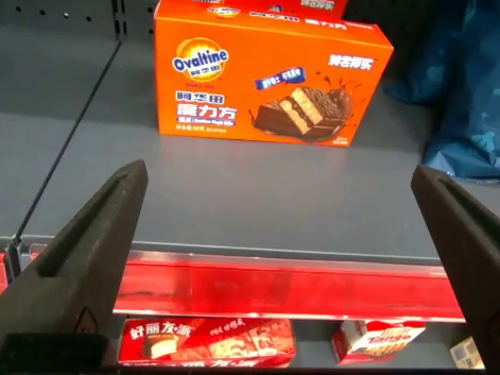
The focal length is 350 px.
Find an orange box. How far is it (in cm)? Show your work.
Location: (266, 73)
Edges: (156, 65), (378, 80)
Apparent size = sqrt((378 - 156)**2 + (80 - 65)**2) = 223 px
Physical size ~ 17.7 cm
Distance = focal length * physical size / apparent size = 350 * 17.7 / 223 = 27.8 cm
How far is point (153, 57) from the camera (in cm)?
39.7
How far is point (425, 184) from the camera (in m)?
0.113
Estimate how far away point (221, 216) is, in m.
0.254
